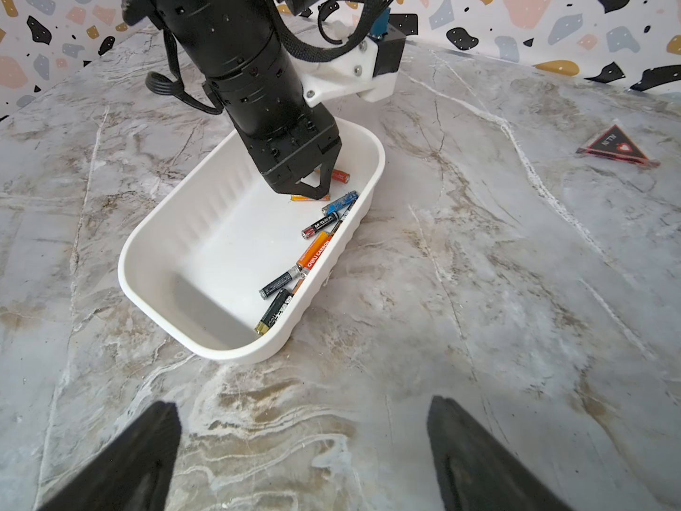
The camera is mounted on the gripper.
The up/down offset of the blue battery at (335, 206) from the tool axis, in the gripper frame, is 3.7 cm down.
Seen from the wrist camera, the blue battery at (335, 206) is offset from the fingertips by 2.9 cm right.
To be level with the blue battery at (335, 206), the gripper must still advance 25.2 cm.
